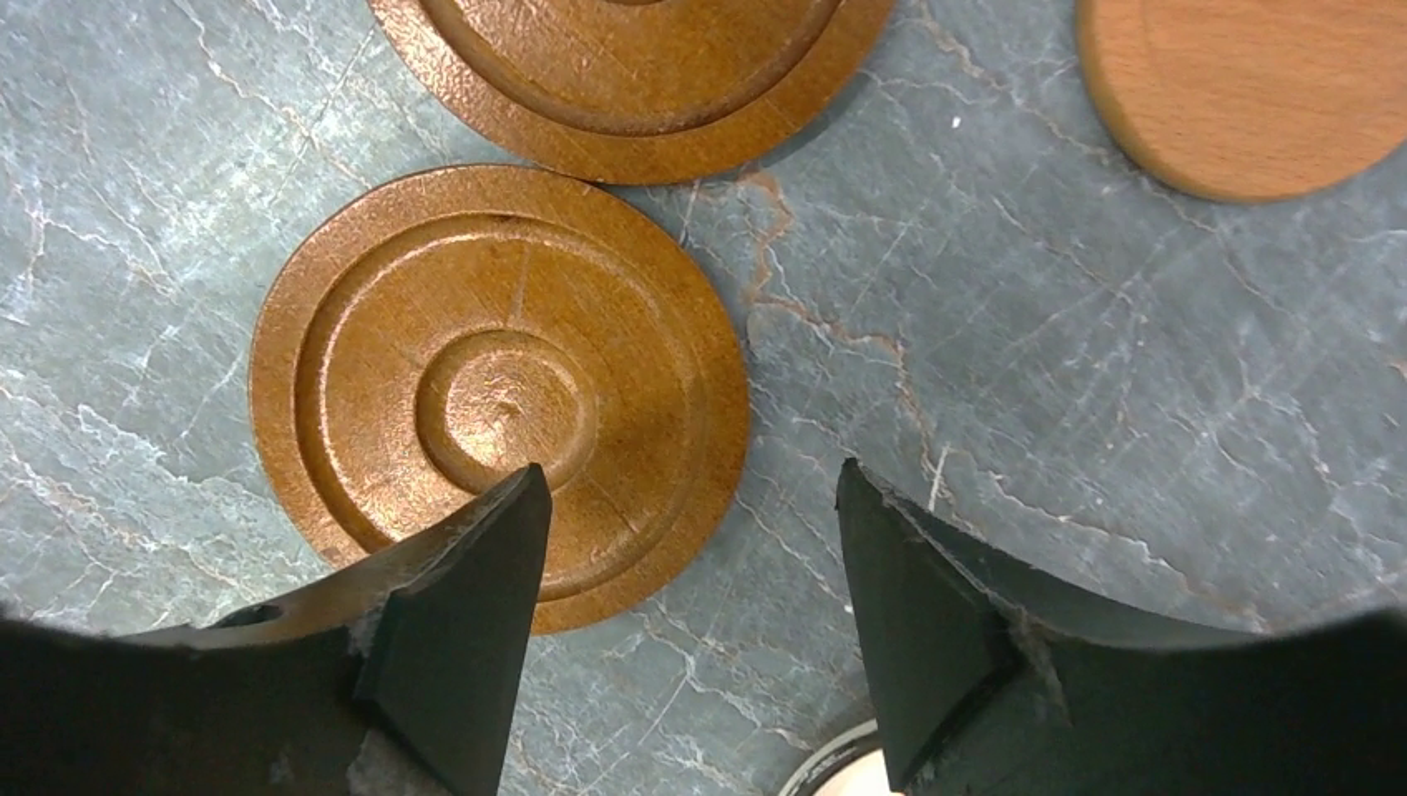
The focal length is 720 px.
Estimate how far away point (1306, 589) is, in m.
0.20
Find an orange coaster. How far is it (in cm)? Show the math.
Pixel: (495, 330)
Edge pixels: (264, 308), (741, 468)
Span in pixels = √((741 - 264)² + (468 - 308)²) = 503 px
Real span ≈ 11.0 cm
Depth = focal length × real span / span in pixels = 720 × 11.0 / 503 = 15.7 cm
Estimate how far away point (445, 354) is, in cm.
16.1
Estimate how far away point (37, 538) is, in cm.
17.2
